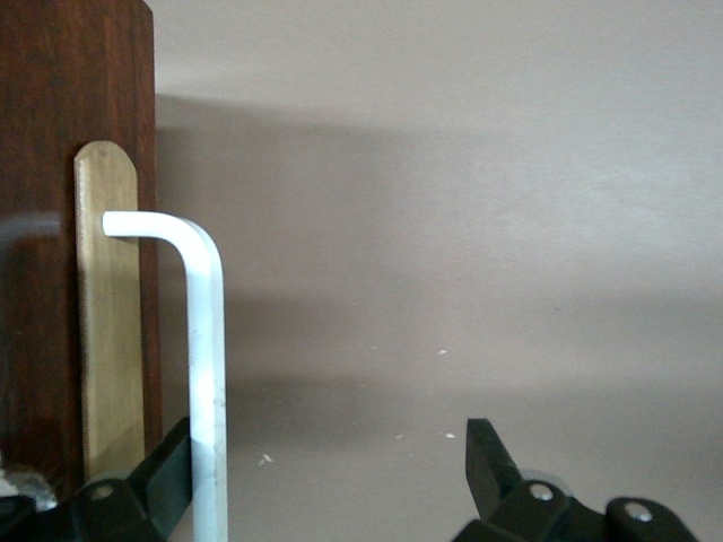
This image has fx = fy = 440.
In the gripper's camera frame, the direction toward the handle at (205, 374) is up.
The lateral offset of the handle at (205, 374) from the gripper fingertips is 0.038 metres to the left.
